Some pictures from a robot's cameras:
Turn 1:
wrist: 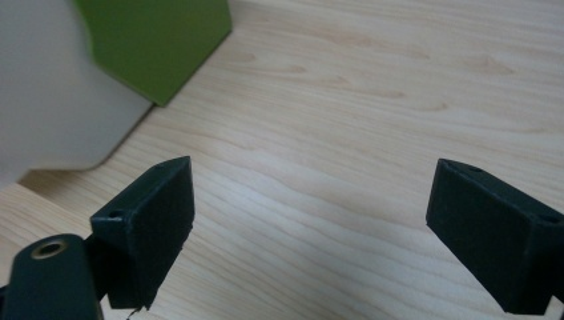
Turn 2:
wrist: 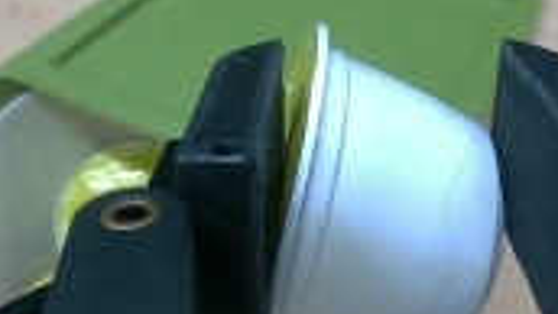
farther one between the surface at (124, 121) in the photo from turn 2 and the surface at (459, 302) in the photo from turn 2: the surface at (124, 121) in the photo from turn 2
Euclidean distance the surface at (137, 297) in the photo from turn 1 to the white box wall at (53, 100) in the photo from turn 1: 146 mm
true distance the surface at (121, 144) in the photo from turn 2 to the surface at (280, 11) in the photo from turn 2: 76 mm
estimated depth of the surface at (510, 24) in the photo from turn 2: 224 mm
